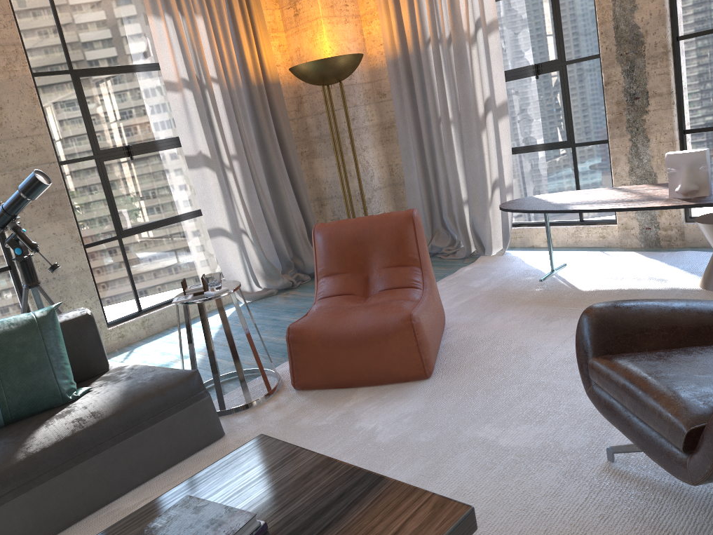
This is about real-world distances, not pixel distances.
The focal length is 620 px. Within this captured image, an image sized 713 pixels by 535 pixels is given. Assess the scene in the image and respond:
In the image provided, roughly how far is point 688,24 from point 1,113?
4608mm

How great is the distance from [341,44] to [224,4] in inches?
42.4

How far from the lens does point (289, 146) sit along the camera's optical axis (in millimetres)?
5617

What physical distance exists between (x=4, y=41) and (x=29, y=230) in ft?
4.16

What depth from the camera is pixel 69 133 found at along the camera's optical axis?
14.9 ft

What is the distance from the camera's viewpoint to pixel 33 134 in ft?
14.1

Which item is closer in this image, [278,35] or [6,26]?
[6,26]

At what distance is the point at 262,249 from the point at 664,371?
4003mm

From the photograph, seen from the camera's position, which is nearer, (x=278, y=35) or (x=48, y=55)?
(x=48, y=55)

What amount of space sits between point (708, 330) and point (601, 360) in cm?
39

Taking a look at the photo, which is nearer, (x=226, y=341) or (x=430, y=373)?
(x=430, y=373)

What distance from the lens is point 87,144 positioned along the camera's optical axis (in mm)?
4635

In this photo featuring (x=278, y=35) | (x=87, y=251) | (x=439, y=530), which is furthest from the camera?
(x=278, y=35)

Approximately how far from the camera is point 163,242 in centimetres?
509

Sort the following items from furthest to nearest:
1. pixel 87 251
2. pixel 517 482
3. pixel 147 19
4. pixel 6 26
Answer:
pixel 147 19
pixel 87 251
pixel 6 26
pixel 517 482

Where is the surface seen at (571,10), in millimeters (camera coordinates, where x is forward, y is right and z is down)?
(4595, 1585, -1901)

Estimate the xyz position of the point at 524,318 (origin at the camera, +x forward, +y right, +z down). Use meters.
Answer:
(3.68, 1.00, 0.30)

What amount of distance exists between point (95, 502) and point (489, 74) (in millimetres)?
4016

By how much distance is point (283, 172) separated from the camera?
5.60 m

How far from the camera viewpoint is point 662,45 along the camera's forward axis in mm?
4179

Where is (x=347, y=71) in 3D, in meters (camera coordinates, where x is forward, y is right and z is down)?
(4.92, -0.07, -1.55)

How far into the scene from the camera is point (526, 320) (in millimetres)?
3650

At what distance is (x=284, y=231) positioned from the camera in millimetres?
5638
